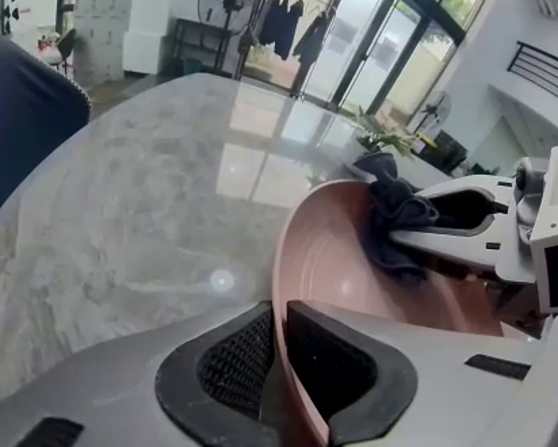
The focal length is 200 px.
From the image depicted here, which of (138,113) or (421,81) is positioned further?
(421,81)

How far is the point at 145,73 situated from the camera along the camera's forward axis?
1943 millimetres

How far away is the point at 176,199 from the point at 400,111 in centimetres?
413.2

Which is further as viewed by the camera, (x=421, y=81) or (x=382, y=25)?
(x=421, y=81)

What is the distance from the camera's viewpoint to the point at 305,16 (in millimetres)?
1937

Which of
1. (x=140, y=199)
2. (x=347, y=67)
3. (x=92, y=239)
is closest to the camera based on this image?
(x=92, y=239)

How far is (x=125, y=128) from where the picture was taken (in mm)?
160

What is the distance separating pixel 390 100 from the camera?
3.261 meters

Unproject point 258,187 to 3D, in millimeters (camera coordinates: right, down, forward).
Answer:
(-19, -33, 186)

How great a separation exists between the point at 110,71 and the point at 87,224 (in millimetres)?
3340

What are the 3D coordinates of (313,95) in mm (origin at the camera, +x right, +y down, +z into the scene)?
(617, -2233, 3155)

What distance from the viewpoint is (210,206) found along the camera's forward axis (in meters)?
0.150

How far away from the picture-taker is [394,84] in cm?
300.7

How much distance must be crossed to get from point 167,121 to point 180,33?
3.043m

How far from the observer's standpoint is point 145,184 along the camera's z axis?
135 millimetres

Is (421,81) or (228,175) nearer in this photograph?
(228,175)

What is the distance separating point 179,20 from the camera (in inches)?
63.00

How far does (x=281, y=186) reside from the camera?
0.202 metres

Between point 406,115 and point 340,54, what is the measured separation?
69.06 inches

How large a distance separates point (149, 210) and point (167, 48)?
3.040 meters

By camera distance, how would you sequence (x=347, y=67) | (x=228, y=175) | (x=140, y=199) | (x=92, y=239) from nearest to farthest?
(x=92, y=239) → (x=140, y=199) → (x=228, y=175) → (x=347, y=67)

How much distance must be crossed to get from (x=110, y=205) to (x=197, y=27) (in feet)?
10.084

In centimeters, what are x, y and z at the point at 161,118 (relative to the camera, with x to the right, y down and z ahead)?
(-13.1, -11.4, 19.0)
